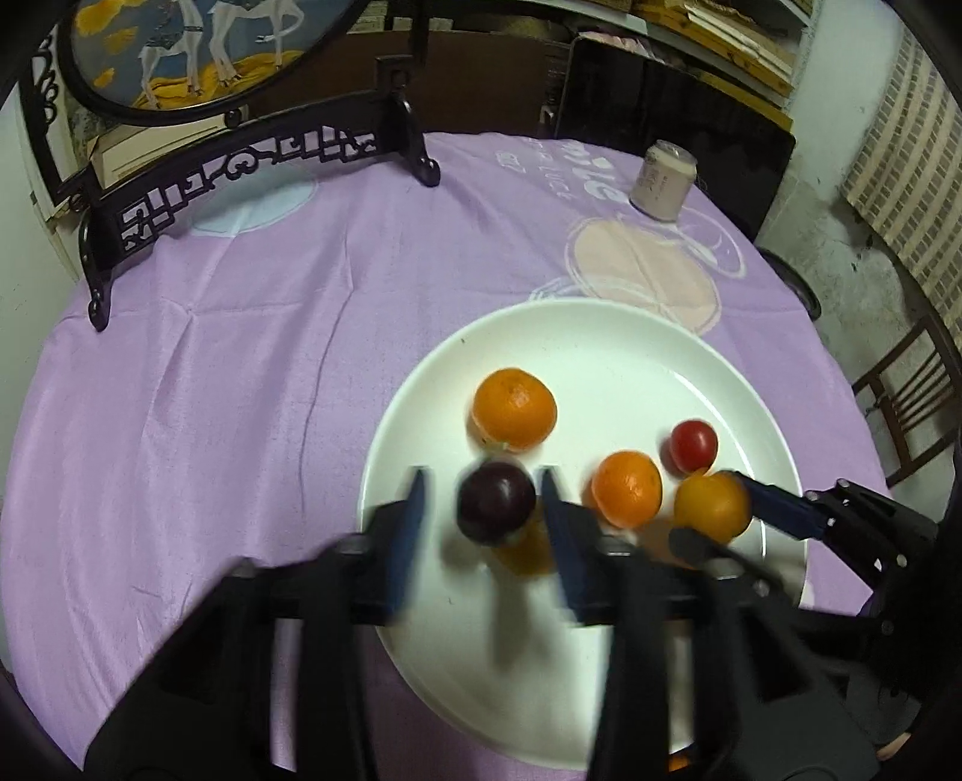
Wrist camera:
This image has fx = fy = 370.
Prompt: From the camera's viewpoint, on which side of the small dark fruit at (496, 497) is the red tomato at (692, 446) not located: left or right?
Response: left

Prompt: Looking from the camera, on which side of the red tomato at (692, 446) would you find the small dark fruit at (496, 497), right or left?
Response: left

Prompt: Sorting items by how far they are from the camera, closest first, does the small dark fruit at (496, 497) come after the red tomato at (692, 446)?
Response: no

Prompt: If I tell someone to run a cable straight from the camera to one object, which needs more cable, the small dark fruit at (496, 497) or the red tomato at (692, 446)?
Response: the red tomato

